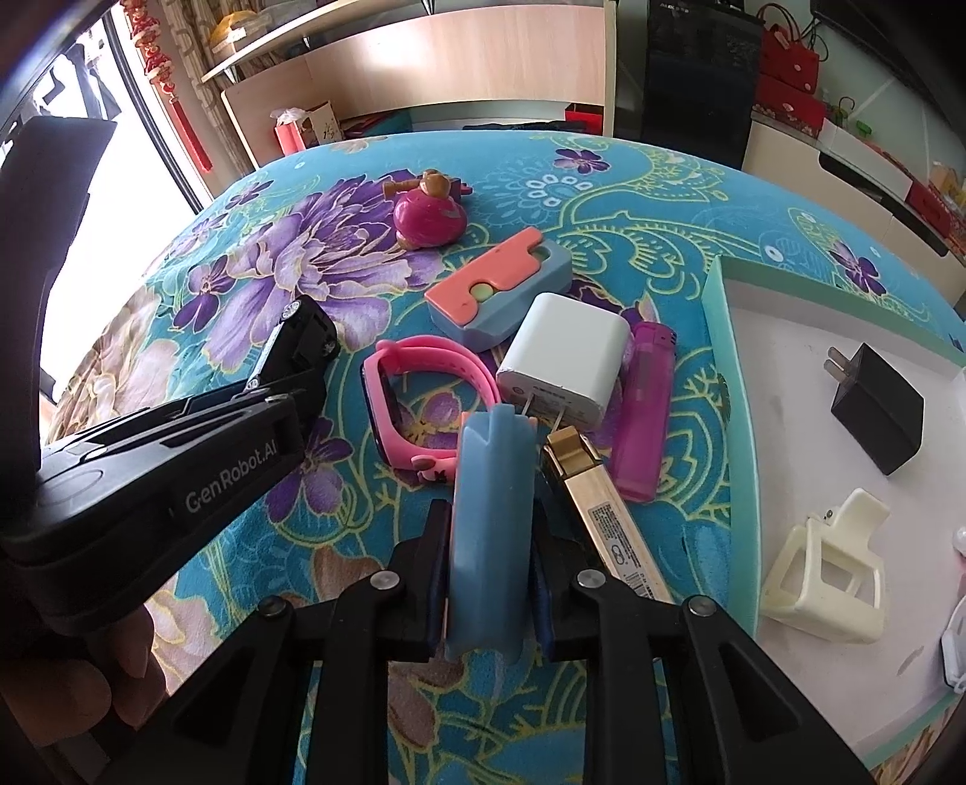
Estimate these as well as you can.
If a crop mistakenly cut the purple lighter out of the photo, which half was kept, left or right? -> Left
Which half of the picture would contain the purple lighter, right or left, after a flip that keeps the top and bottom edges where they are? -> Left
